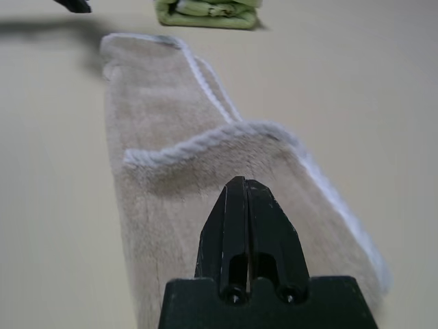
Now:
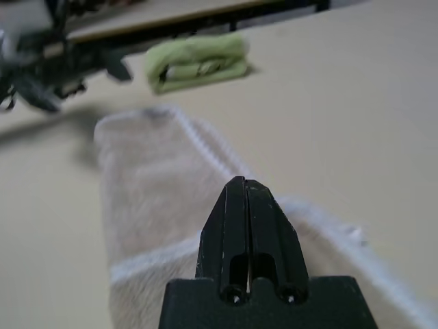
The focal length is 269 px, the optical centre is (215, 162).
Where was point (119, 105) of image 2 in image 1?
[124, 25]
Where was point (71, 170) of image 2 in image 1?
[75, 75]
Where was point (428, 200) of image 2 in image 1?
[374, 165]
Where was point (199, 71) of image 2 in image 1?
[210, 12]
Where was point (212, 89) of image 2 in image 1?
[218, 33]
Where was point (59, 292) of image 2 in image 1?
[66, 172]
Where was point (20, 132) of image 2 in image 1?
[17, 26]
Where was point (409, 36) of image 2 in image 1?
[407, 32]
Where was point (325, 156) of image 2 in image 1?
[306, 116]
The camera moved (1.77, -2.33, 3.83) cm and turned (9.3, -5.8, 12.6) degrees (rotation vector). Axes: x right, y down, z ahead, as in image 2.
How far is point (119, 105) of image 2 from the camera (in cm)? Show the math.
Match in image 1: (124, 25)
Lens distortion: small
With the camera's turn undone = (124, 25) rotated by (-9.3, 5.8, -12.6) degrees = (137, 97)
Shift in x = 137 - 119 = 18 px
Pixels from centre = 137 - 215 = -78 px
Depth = (focal length * move right - pixels from centre * move ahead) / shift = (269 * 1.77 - (-78) * 3.83) / 18 = (476.13 - (-298.74)) / 18 = 774.87 / 18 = 43.0 cm
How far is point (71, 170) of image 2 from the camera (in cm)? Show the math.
Match in image 1: (75, 75)
Lens distortion: small
With the camera's turn undone = (75, 75) rotated by (-9.3, 5.8, -12.6) degrees = (102, 151)
Shift in x = 102 - 71 = 31 px
Pixels from centre = 102 - 215 = -113 px
Depth = (focal length * move right - pixels from centre * move ahead) / shift = (269 * 1.77 - (-113) * 3.83) / 31 = (476.13 - (-432.79)) / 31 = 908.92 / 31 = 29.3 cm
